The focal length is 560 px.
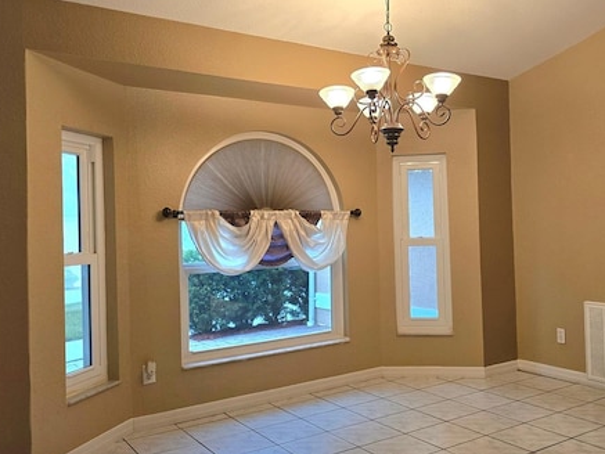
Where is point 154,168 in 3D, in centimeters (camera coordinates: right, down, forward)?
(-98, -39, 385)

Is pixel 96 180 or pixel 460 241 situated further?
pixel 460 241

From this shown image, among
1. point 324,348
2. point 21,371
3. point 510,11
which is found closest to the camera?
point 21,371

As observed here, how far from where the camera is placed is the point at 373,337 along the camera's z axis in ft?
15.5

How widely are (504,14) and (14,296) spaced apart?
3.41 m

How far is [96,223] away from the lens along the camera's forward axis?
365cm

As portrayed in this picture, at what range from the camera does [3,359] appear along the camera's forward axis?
2974 mm

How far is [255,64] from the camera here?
3.62 m

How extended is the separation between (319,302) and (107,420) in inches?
71.4

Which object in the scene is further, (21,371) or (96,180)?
(96,180)

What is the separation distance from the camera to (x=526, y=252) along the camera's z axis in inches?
184

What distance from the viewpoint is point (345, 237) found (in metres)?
4.50

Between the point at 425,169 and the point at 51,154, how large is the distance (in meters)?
2.88

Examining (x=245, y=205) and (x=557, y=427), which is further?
(x=245, y=205)

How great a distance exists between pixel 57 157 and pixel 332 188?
6.78ft

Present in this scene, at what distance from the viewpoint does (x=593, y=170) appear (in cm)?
413

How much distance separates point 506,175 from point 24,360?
3804 mm

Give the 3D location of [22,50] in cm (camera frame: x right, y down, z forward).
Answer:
(-142, -90, 301)

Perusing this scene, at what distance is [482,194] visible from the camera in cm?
459

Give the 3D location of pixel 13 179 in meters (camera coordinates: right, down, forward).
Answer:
(-1.46, -0.24, 2.99)

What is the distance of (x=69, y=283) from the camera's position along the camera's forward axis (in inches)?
138

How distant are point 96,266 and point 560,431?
307 centimetres

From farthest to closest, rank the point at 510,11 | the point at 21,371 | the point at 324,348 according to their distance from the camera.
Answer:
1. the point at 324,348
2. the point at 510,11
3. the point at 21,371
